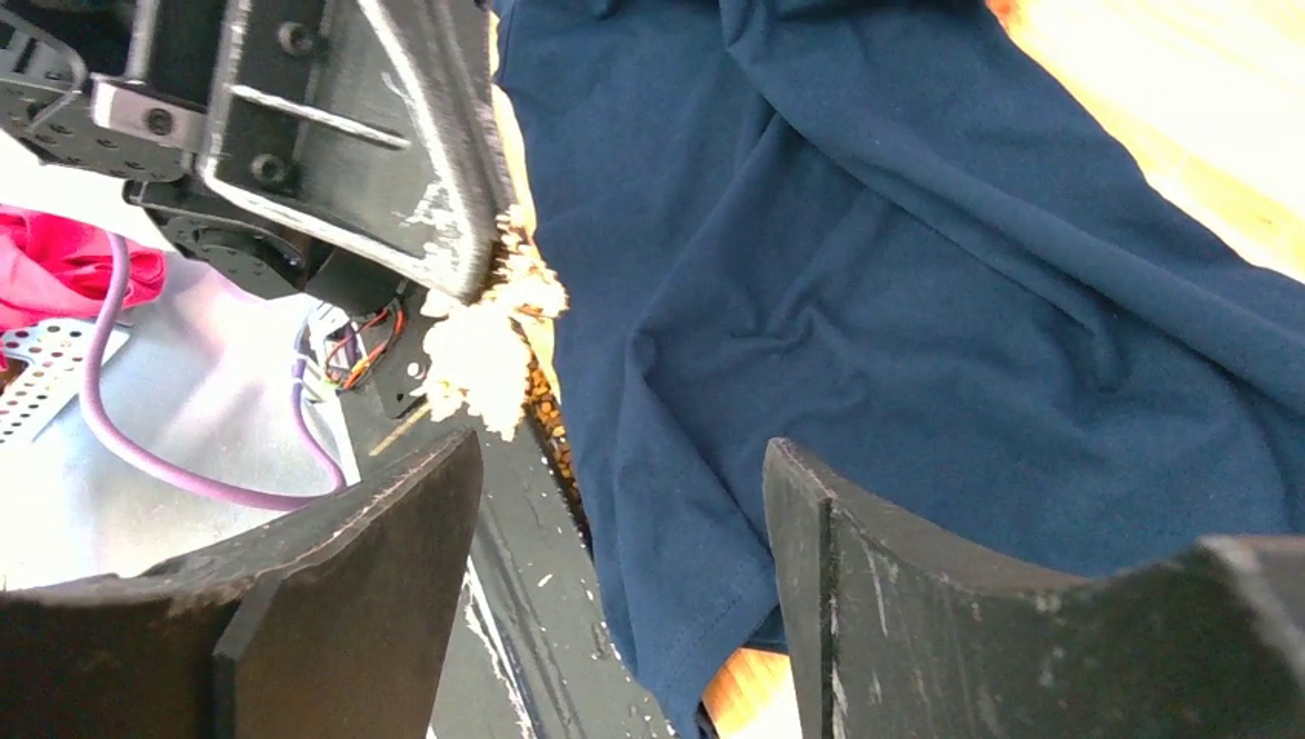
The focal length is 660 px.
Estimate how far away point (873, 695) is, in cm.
7.5
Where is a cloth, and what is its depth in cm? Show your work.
Location: (885, 273)
Edges: (560, 375), (1224, 245)
Apparent span = sqrt((1224 - 560)^2 + (375 - 245)^2) = 677 px
Physical span: about 27.3 cm
Depth = focal length * physical span / apparent span = 660 * 27.3 / 677 = 26.6 cm
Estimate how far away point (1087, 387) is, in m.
0.224
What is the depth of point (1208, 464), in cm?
20.1
